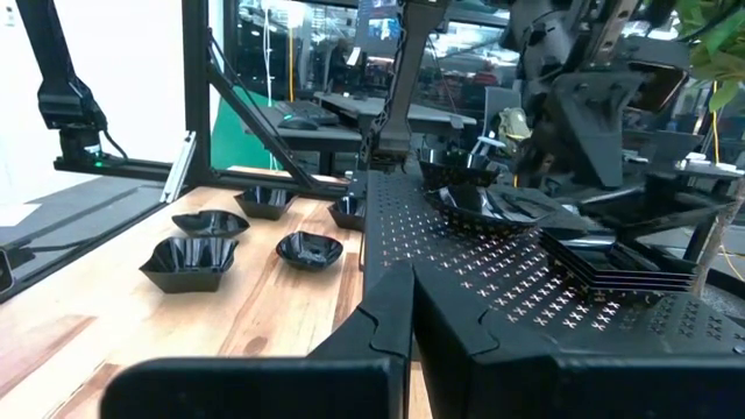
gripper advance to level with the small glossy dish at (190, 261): 30.1 cm
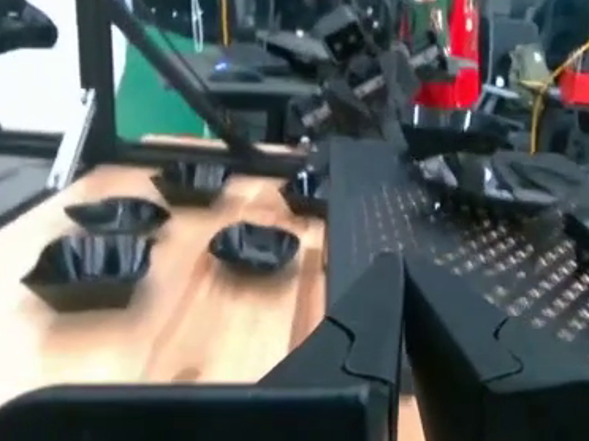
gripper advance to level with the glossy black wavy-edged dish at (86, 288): 24.5 cm
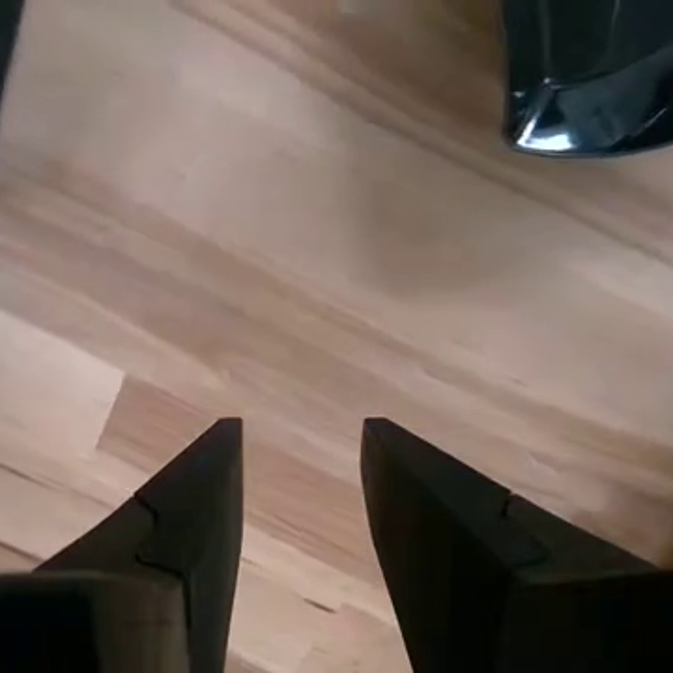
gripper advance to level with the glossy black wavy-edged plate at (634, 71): 5.9 cm
